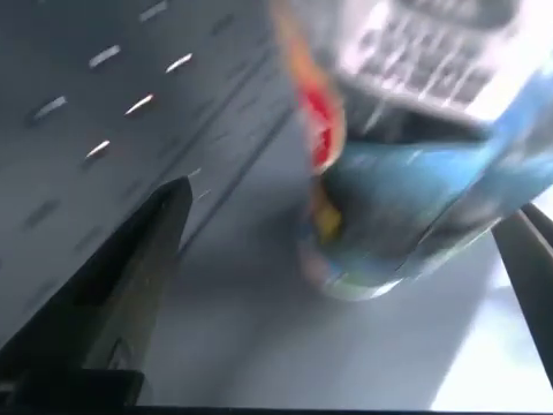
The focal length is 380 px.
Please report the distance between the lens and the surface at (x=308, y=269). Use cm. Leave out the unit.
20
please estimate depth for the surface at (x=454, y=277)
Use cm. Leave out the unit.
19
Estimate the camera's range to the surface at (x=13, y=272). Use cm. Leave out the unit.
13
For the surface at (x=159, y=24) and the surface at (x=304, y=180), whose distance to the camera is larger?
surface at (x=304, y=180)
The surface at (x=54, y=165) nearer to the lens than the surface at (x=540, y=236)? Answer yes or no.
No.
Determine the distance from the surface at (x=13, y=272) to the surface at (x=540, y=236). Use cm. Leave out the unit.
16
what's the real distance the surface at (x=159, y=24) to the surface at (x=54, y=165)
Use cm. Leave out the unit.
6
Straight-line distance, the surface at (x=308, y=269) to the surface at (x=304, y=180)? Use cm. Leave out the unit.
5
